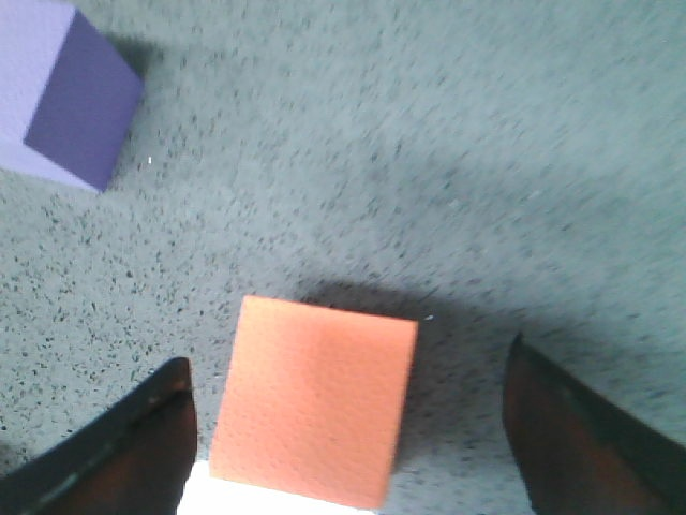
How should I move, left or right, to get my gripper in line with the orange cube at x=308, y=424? left
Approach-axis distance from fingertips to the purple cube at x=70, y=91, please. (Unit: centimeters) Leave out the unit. 12.7
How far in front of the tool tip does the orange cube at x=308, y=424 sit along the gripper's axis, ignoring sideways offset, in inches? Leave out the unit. 1.6
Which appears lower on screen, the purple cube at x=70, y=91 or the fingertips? The fingertips
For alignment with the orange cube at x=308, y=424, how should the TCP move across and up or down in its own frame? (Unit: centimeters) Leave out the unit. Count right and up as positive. [-1.3, -4.2]
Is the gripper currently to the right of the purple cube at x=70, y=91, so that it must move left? Yes
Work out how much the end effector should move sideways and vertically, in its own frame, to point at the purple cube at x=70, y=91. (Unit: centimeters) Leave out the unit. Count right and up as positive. [-11.4, 5.3]
